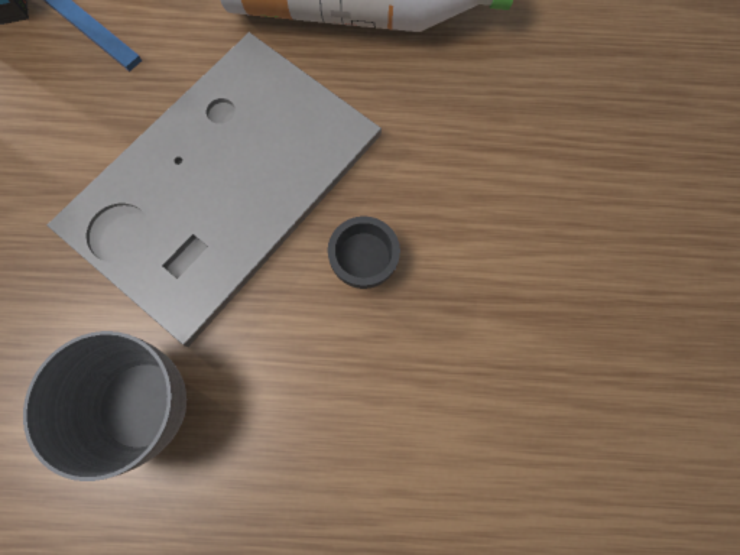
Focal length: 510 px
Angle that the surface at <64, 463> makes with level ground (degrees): 86°
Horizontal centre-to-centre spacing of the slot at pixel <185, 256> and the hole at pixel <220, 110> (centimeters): 10.7cm
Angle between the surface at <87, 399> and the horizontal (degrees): 70°
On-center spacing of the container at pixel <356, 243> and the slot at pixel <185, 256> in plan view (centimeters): 11.5cm
